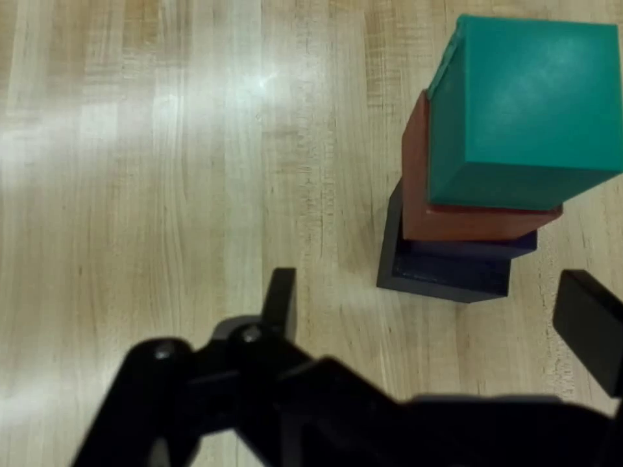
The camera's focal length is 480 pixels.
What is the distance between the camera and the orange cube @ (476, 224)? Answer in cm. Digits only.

18.1

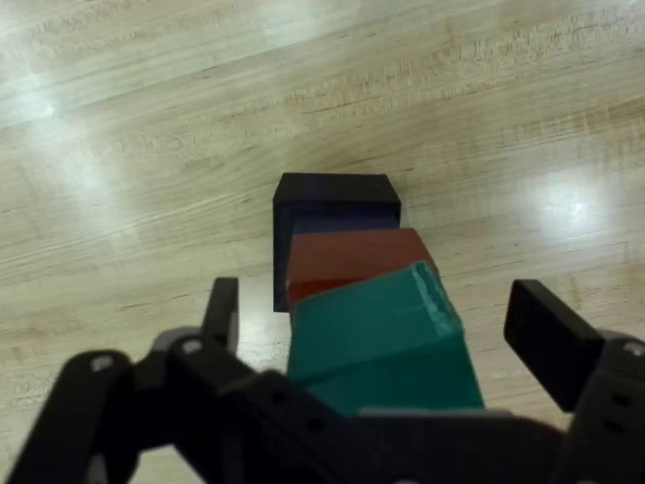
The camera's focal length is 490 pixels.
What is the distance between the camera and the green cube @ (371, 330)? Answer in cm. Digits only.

13.0

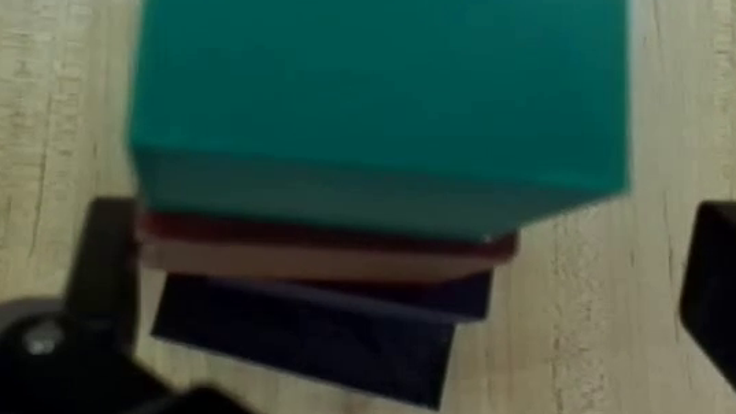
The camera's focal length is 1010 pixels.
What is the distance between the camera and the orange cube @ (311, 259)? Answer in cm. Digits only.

14.5

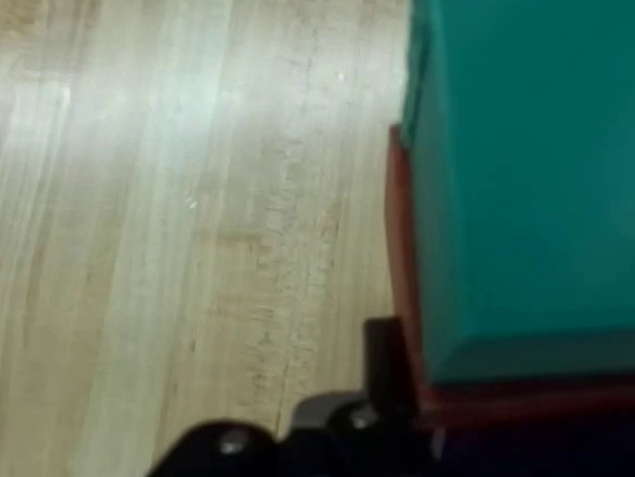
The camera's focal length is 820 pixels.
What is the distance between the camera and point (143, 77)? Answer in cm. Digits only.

33.9

